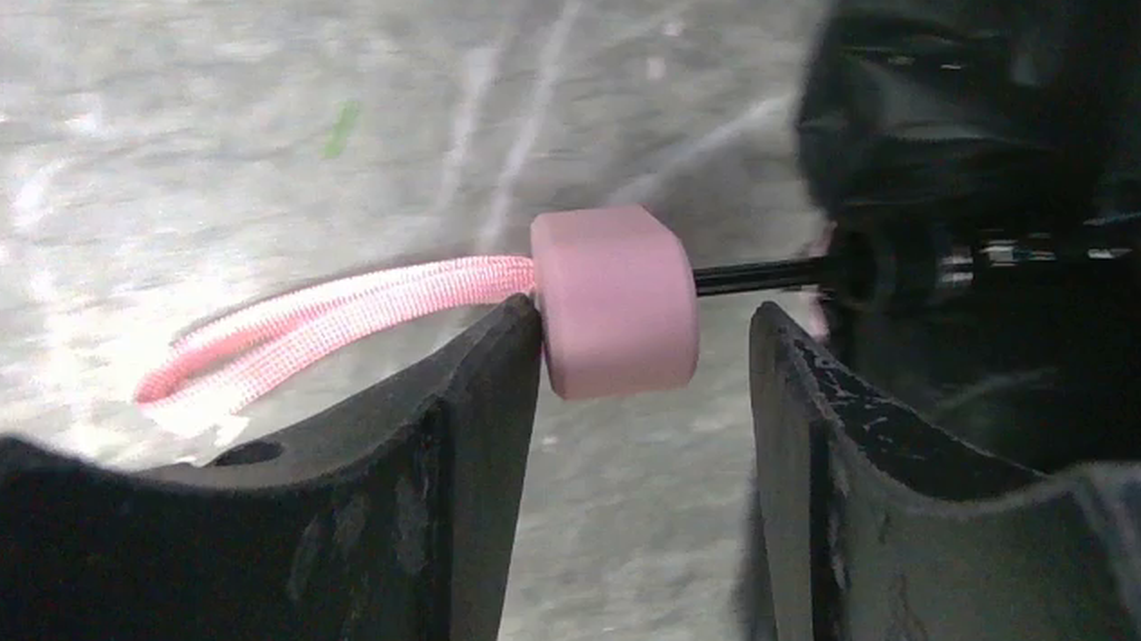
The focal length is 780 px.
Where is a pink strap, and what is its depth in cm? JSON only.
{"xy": [282, 333], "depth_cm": 15.9}
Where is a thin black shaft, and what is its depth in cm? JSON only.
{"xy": [798, 271], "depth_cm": 16.9}
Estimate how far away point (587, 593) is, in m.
0.20
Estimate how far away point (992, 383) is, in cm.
17.2
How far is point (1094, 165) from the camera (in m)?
0.16
